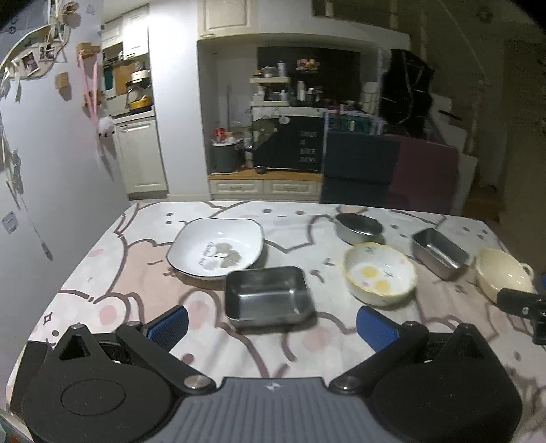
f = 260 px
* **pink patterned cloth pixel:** (137, 293)
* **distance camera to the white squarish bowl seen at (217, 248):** 56 centimetres
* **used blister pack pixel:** not visible
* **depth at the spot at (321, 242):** 58 centimetres
